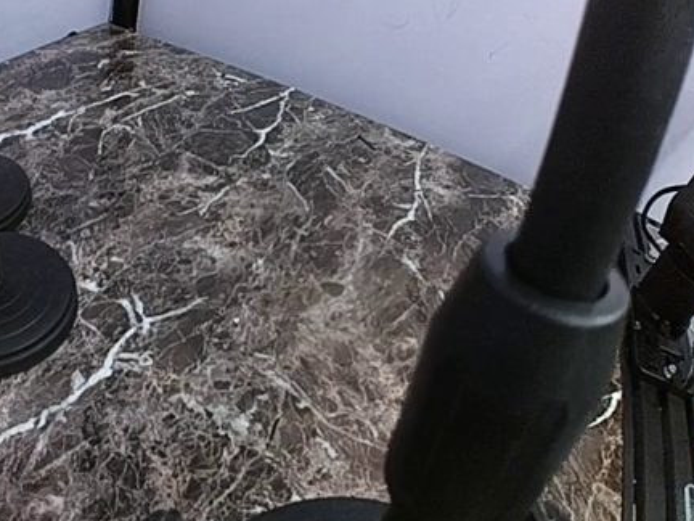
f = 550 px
1. Estimate how far from the lens point x=423, y=307 is. (Unit: m)
0.404m
2. Depth check: which is nearer the camera, point x=640, y=258 or point x=174, y=31?
point x=640, y=258
3. Point x=113, y=32 is how far from the camera in m?
0.640m
4. Figure out whether point x=373, y=291 or point x=68, y=422 is nearer the camera.
point x=68, y=422
5. Along the viewing direction, how far away is point x=195, y=166 in m?
0.462m
6. Kindly provide the distance between point x=373, y=291 and point x=113, y=32. (Unit: m)
0.516m
